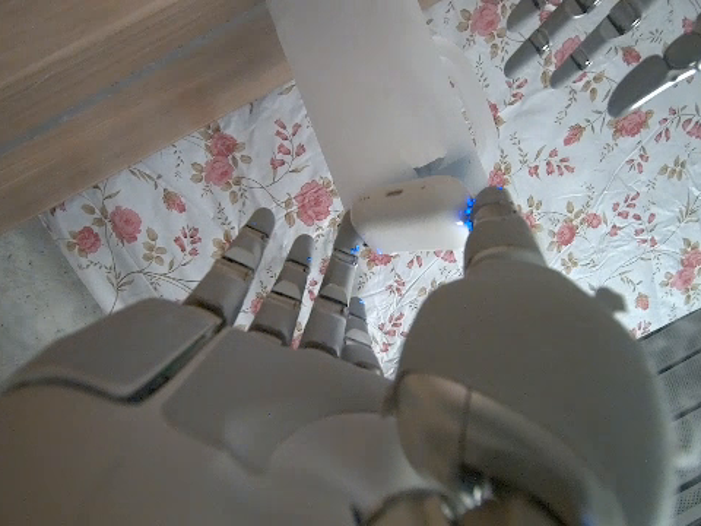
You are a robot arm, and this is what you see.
What's the distance from my viewpoint to the translucent pitcher @ (364, 101)?
30.7 centimeters.
How much distance separates the camera from the spot at pixel (441, 279)?
76.5 centimeters.
From the camera, how far is the spot at pixel (133, 78)?
36.4 centimeters.
Camera-to-spot at pixel (285, 233) range?
70.1 centimeters.
What distance separates the spot at pixel (184, 79) from the camera?
42.1 centimeters.
does the spot at pixel (35, 142) sit closer to the lens than the spot at pixel (286, 149) does
Yes.
How far back from the lens is the spot at pixel (244, 51)?
43.5 centimeters.
how far is it the translucent pitcher @ (364, 101) to the spot at pixel (184, 79)
26.4 centimeters.
